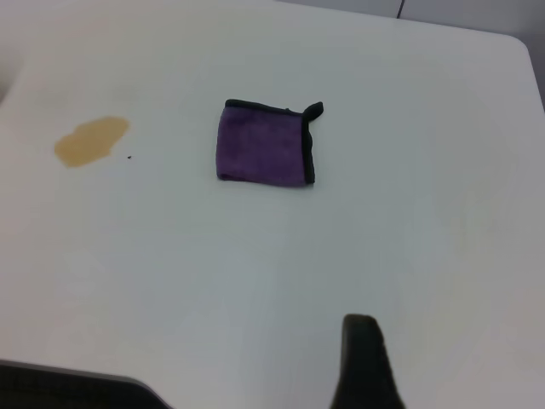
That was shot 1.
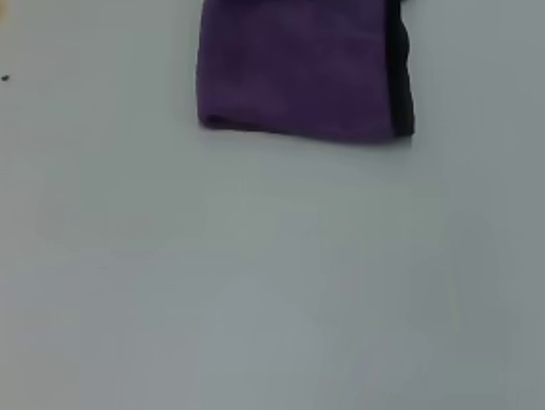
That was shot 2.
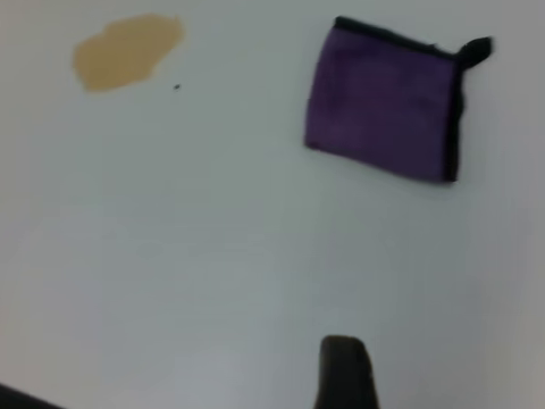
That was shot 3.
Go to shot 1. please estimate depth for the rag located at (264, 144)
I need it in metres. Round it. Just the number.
0.61
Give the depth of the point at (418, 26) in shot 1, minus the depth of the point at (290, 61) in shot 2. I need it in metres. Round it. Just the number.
0.17
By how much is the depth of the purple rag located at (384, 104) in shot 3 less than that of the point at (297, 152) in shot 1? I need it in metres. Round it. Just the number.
0.10
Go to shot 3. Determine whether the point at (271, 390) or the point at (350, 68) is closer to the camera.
point at (271, 390)
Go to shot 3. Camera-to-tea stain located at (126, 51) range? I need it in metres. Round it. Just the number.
0.52
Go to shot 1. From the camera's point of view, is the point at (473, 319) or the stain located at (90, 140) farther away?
stain located at (90, 140)
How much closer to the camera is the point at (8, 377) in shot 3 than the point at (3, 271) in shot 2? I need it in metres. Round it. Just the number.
0.11
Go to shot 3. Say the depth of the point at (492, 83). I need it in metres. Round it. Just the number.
0.54
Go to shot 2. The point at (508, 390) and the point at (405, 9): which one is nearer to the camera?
point at (508, 390)
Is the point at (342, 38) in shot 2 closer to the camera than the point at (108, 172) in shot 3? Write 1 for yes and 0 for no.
0
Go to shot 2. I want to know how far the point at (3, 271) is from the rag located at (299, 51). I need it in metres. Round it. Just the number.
0.19
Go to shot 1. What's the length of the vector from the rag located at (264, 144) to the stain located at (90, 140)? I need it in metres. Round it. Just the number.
0.20
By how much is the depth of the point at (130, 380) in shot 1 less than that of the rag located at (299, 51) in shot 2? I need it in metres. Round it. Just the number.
0.15
